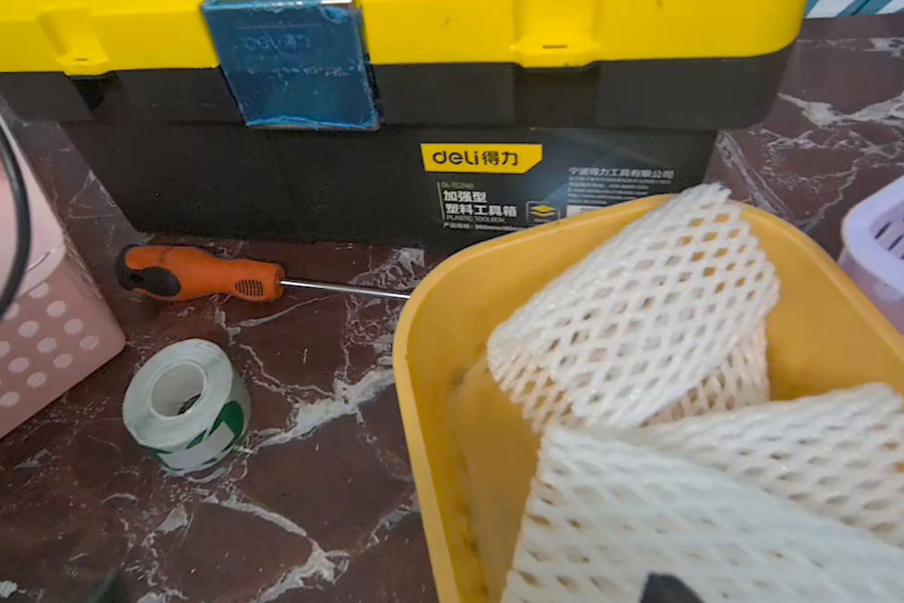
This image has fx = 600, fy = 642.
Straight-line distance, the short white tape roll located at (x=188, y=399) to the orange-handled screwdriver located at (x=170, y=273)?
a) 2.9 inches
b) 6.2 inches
a
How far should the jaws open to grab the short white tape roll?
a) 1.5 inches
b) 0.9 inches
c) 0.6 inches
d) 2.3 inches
d
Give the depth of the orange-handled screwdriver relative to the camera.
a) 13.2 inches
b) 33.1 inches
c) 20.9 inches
a
